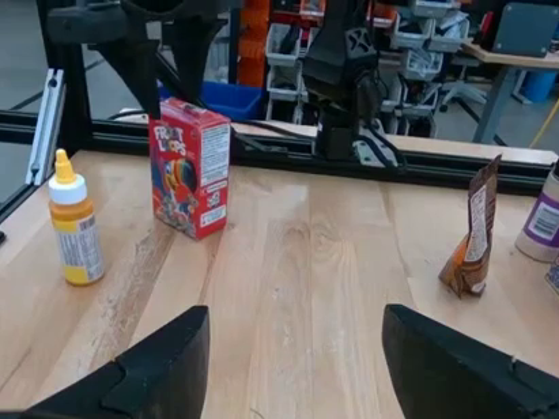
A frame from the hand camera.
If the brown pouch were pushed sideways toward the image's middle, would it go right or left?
Left.
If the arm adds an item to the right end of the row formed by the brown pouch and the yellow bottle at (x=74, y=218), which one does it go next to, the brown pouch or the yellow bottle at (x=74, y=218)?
The brown pouch.
